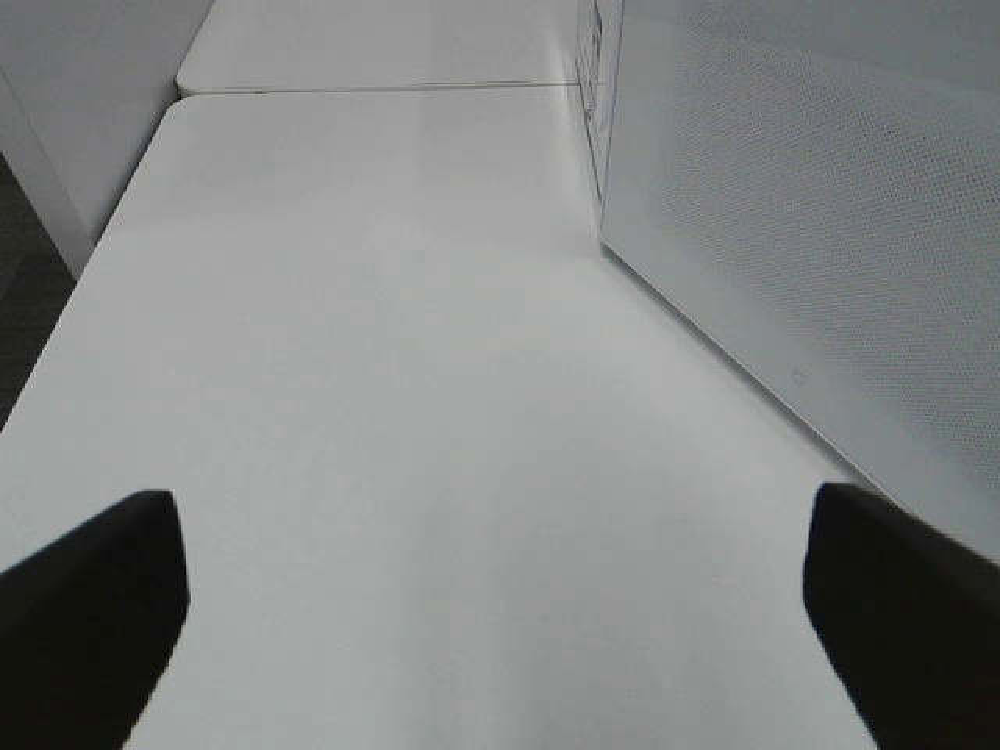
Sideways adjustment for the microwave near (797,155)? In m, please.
Right 0.122 m.
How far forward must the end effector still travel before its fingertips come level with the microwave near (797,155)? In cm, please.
20.9 cm.
